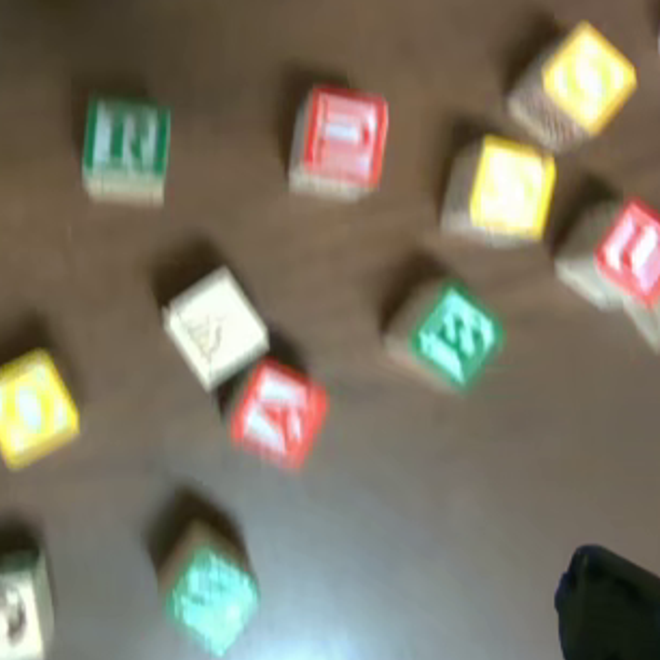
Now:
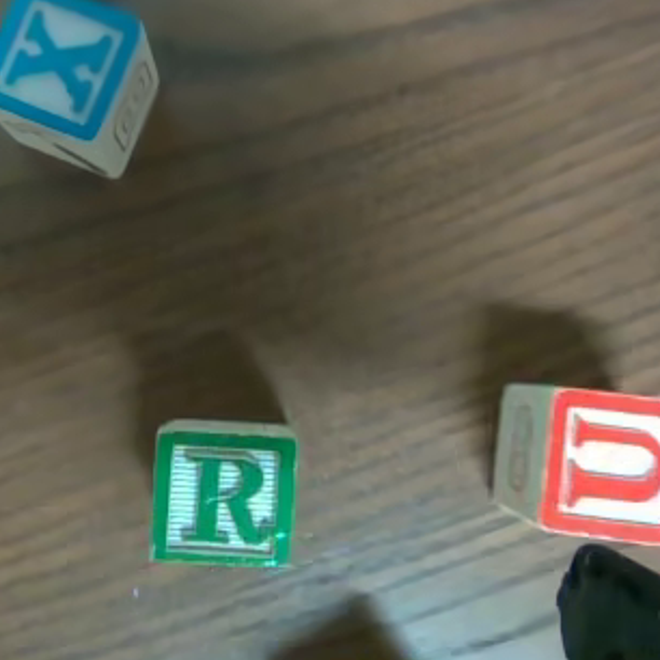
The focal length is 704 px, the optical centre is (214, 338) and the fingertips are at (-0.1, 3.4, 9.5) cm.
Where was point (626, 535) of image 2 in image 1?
[347, 181]
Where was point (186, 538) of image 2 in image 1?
[103, 162]
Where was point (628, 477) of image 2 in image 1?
[349, 141]
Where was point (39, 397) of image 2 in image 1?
[12, 114]
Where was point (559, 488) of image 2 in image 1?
[313, 148]
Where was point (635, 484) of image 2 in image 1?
[352, 145]
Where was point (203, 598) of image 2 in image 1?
[110, 234]
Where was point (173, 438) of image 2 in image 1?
[98, 101]
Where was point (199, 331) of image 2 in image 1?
[115, 71]
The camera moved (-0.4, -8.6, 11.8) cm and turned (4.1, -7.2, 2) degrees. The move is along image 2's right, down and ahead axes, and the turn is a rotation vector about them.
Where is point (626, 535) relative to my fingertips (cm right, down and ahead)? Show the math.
Same point in image 1: (347, 181)
Lens distortion: small
Corrected for the turn = (347, 181) rotated by (-4.1, 7.2, -2) degrees = (434, 223)
Parallax in y = 223 - 535 = -312 px
Pixels from centre = 223 - 338 = -115 px
Depth = (focal length · move down - pixels from centre · move ahead) / parallax = (704 · (-8.6) - (-115) · 11.8) / (-312) = (-6054.4 - (-1357)) / (-312) = -4697.4 / (-312) = 15.1 cm
Right of the camera ≈ 9.0 cm
Down from the camera ≈ 4.3 cm
Offset = (right, down, depth) - fingertips = (9.0, 4.3, 15.1) - (-0.1, 3.4, 9.5) = (9.1, 0.9, 5.6) cm
Between the fingers? no
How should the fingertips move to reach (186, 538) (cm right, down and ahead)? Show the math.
Same point in image 1: (103, 162)
Lens distortion: small
Corrected for the turn = (103, 162) rotated by (-4.1, 7.2, -2) degrees = (188, 219)
Parallax in y = 219 - 538 = -319 px
Pixels from centre = 219 - 338 = -119 px
Depth = (focal length · move down - pixels from centre · move ahead) / parallax = (704 · (-8.6) - (-119) · 11.8) / (-319) = (-6054.4 - (-1404.2)) / (-319) = -4650.2 / (-319) = 14.6 cm
Right of the camera = (x - centre x) · depth / focal length = (186 - 214) · 14.6 / 704 = -0.6 cm
Down from the camera = (y - centre y) · depth / focal length = (538 - 338) · 14.6 / 704 = 4.1 cm
Offset = (right, down, depth) - fingertips = (-0.6, 4.1, 14.6) - (-0.1, 3.4, 9.5) = (-0.5, 0.7, 5.1) cm
Between the fingers? no
